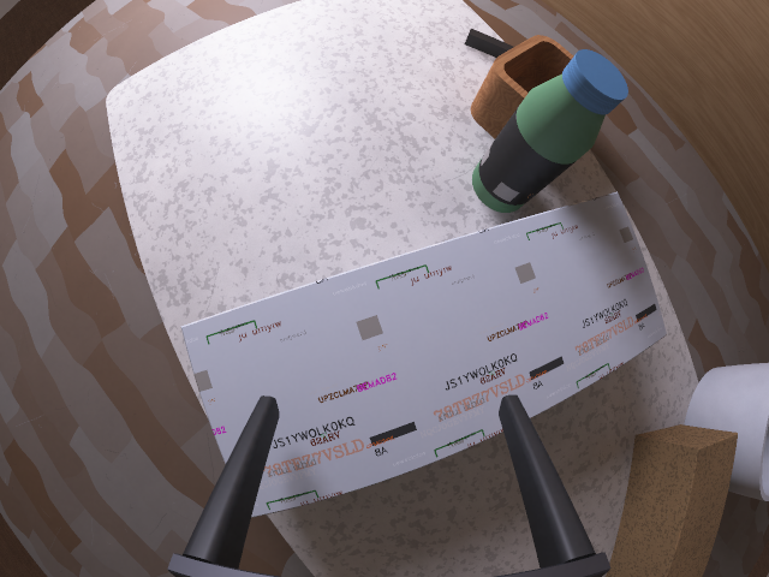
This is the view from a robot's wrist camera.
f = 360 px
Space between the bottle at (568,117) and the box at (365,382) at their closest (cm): 1.9
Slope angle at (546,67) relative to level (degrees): 90
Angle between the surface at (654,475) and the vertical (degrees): 0
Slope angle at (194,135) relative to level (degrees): 0
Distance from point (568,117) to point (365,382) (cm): 15.3
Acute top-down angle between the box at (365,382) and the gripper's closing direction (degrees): 19
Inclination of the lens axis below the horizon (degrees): 79
